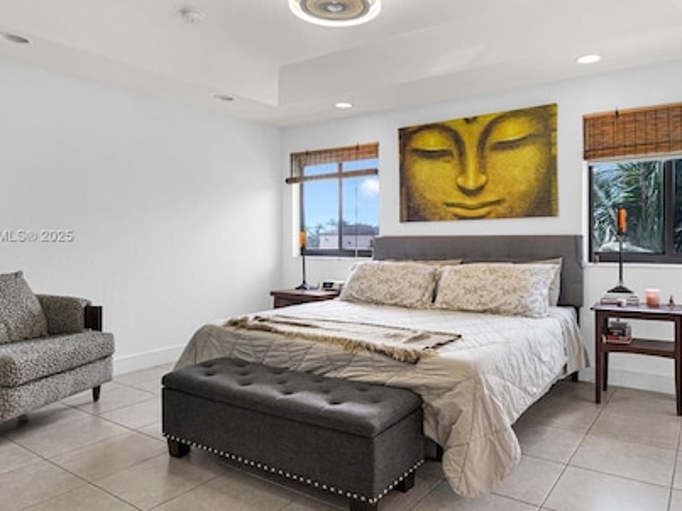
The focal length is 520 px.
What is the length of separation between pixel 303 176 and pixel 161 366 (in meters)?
2.35

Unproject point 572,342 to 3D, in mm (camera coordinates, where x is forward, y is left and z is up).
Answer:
(3514, -1636, -613)

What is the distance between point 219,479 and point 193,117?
11.3 feet

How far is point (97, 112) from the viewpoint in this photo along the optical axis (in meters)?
4.30

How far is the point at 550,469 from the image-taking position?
2.49 meters

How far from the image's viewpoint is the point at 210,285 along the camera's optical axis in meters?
5.23

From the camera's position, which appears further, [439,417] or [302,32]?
[302,32]

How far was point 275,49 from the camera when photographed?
13.2ft

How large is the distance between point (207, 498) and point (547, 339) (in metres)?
2.02

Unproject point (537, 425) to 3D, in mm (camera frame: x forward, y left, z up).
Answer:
(3051, -1188, -1024)

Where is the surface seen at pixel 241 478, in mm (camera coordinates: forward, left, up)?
(2585, 464, -1059)

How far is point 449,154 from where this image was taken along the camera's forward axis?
4.51 m

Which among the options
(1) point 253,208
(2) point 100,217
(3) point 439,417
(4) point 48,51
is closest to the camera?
(3) point 439,417

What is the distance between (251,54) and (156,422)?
2.79 metres

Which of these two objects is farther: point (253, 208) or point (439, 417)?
point (253, 208)

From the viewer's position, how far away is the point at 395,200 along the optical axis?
4959 mm

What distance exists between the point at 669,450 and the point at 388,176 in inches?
128

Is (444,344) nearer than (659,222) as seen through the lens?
Yes

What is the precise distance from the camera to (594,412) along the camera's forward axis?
322cm

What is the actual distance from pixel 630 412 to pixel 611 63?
2399 millimetres

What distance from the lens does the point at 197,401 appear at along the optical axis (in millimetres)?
2665

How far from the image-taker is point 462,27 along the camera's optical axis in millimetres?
3452

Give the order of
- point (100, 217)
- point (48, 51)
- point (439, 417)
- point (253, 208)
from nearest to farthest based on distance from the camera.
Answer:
1. point (439, 417)
2. point (48, 51)
3. point (100, 217)
4. point (253, 208)
